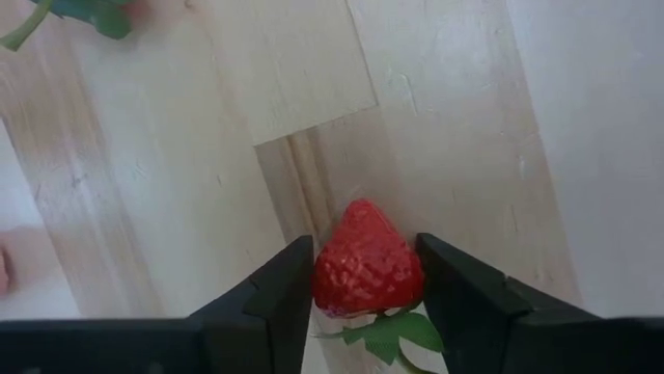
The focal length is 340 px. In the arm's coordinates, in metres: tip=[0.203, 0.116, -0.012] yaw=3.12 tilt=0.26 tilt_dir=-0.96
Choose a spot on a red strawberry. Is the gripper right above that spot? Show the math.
Red strawberry: at (365, 272)
Going straight down, the gripper lands at: (366, 246)
Error right in the image ≈ 0.002 m
Error up in the image ≈ -0.001 m
Image right, in the arm's axes = (cos(yaw), sin(yaw)) = (cos(3.12), sin(3.12)) = (-1.000, 0.022)
Image up, in the arm's axes = (-sin(yaw), cos(yaw)) = (-0.022, -1.000)
Move = error right × image right + error up × image up = 0.002 × (-1.000, 0.022) + (-0.001) × (-0.022, -1.000) = (-0.002, 0.001) m
Goal = tip + move = (0.203, 0.116) + (-0.002, 0.001) = (0.201, 0.117) m
Distance to move = √((-0.002)² + 0.001²) = 0.002 m
Lined up (within 0.02 m)? 0.002 < 0.02, so yes
